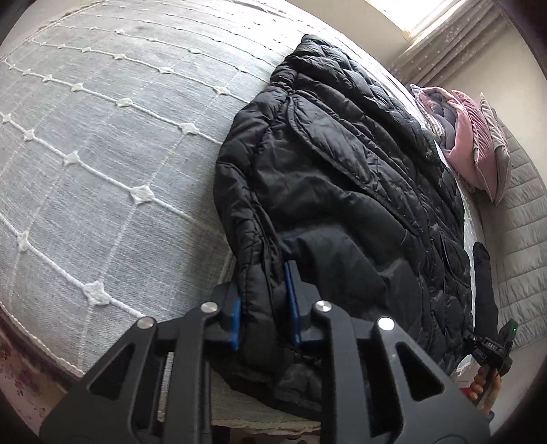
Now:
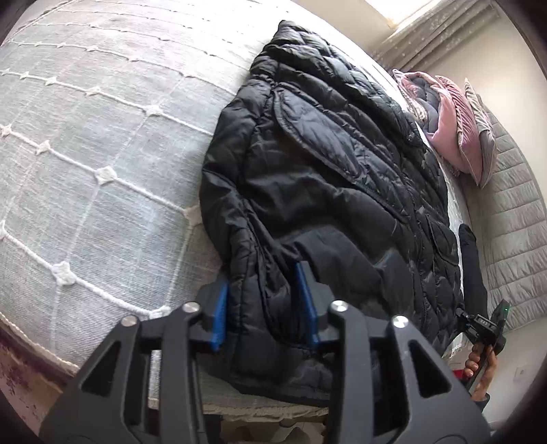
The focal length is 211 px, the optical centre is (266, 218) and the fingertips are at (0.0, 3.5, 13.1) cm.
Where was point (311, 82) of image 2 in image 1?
[328, 92]
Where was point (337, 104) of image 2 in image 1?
[353, 115]
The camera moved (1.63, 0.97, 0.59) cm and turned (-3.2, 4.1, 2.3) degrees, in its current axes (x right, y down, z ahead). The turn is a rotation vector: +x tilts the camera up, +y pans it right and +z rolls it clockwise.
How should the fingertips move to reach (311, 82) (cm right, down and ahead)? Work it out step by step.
Same point in image 1: (328, 92)
Lens distortion: too large to triangulate
Estimated depth ~ 22.2 cm
Right of the camera ~ 5.7 cm
Down from the camera ~ -17.3 cm
From the fingertips = (right, down, depth) - fingertips = (5.7, -17.3, 22.2) - (0.0, 3.5, 13.1) = (5.7, -20.8, 9.1) cm
If I closed now, would that point be between the fingertips? no
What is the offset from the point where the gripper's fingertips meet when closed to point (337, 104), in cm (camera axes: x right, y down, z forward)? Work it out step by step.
Same point in image 1: (353, 115)
Lens distortion: too large to triangulate
Estimated depth ~ 23.2 cm
Right of the camera ~ 9.2 cm
Down from the camera ~ -14.8 cm
From the fingertips = (right, down, depth) - fingertips = (9.2, -14.8, 23.2) - (0.0, 3.5, 13.1) = (9.2, -18.3, 10.1) cm
If I closed now, would that point be between the fingertips? no
